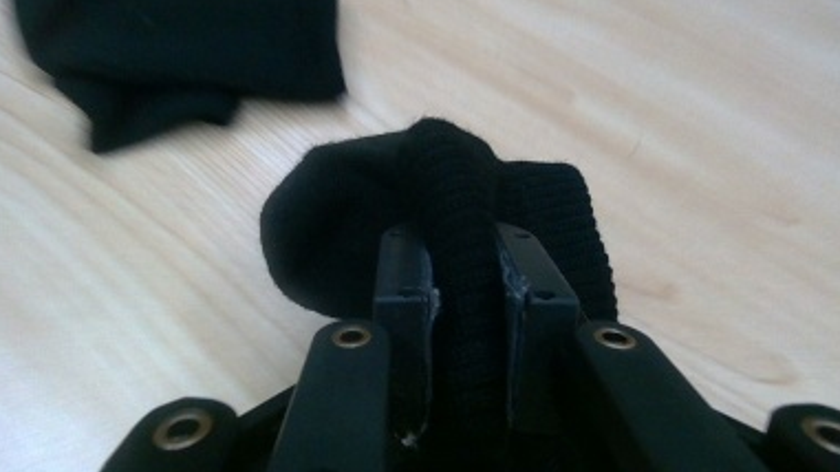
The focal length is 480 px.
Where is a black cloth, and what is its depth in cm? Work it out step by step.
Pixel: (153, 47)
Opposite edges: (38, 65), (340, 65)
Size in pixels = 340 − 38 = 302 px
Physical size ≈ 11.7 cm
Depth = focal length × physical size ÷ size in pixels = 480 × 11.7 ÷ 302 = 18.6 cm
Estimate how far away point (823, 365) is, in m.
0.155
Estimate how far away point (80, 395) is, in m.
0.132
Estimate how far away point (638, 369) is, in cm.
6.3
